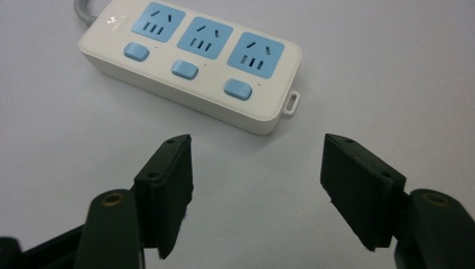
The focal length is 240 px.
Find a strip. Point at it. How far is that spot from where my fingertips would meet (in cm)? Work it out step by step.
Where the fingertips would meet: at (259, 148), depth ≈ 11.2 cm
Strip: at (192, 62), depth ≈ 17.8 cm
Ahead = object depth − fingertip depth = 17.8 − 11.2 = 6.6 cm
Right of the fingertips ≈ -4.3 cm
Down from the fingertips ≈ -5.9 cm
Distance = √(ahead² + right² + down²) = √(6.6² + (-4.3)² + (-5.9)²) = 9.8 cm
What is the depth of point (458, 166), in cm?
17.6
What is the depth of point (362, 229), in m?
0.078
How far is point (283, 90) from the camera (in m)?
0.168
